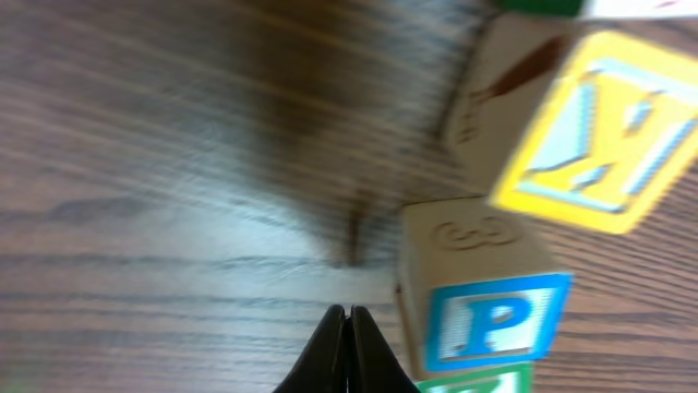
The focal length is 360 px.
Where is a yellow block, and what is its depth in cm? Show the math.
Position in the image: (602, 156)
Endpoints: (567, 222), (662, 48)
Apparent size = √((662 − 567)² + (222 − 48)²) = 198 px
Actual size ≈ 2.9 cm
Distance from the camera = focal length × actual size / apparent size = 360 × 2.9 / 198 = 5.3 cm
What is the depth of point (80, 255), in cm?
9.9
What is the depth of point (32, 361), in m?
0.122
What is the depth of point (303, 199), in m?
0.094
